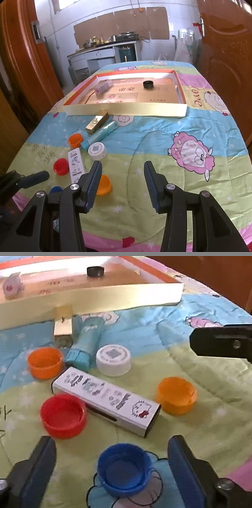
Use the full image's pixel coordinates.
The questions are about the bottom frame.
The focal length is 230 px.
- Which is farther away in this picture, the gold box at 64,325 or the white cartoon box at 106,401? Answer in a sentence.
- In this photo, of the gold box at 64,325 and the white cartoon box at 106,401, the more distant one is the gold box.
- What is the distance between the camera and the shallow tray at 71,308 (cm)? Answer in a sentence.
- Looking through the camera, the shallow tray at 71,308 is about 24.3 centimetres away.
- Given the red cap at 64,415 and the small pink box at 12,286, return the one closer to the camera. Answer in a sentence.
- Comparing the red cap at 64,415 with the small pink box at 12,286, the nearer to the camera is the red cap.
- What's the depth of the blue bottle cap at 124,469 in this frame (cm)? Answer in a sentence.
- Seen from the camera, the blue bottle cap at 124,469 lies at a depth of 12.7 centimetres.
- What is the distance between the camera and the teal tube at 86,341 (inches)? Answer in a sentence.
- The teal tube at 86,341 appears at a camera distance of 8.1 inches.
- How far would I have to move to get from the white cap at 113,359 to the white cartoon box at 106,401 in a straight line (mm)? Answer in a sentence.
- distance from the white cap at 113,359 to the white cartoon box at 106,401 is roughly 43 millimetres
